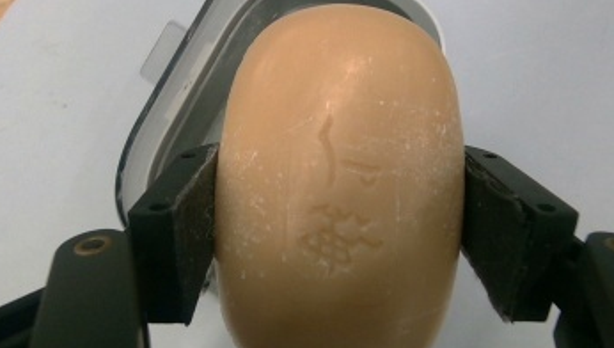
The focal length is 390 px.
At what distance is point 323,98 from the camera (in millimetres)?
81

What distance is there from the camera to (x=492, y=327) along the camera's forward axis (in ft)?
0.565

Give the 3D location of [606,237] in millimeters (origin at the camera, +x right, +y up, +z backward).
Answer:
(57, -12, -72)

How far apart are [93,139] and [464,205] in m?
0.173

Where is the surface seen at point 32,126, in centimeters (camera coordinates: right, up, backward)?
(-13.5, 2.3, -19.0)

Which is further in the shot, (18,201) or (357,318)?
(18,201)

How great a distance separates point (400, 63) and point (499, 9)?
128 millimetres

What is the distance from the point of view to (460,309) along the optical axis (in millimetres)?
173

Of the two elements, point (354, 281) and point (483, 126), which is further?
point (483, 126)

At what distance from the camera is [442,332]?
0.173 m

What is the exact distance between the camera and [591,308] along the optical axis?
0.203 feet

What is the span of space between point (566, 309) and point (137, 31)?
20.5 cm

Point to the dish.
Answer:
(192,82)

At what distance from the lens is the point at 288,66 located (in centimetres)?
8.6

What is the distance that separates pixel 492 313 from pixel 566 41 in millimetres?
130

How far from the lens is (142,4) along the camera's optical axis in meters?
0.194

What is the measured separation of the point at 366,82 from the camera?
0.082 metres
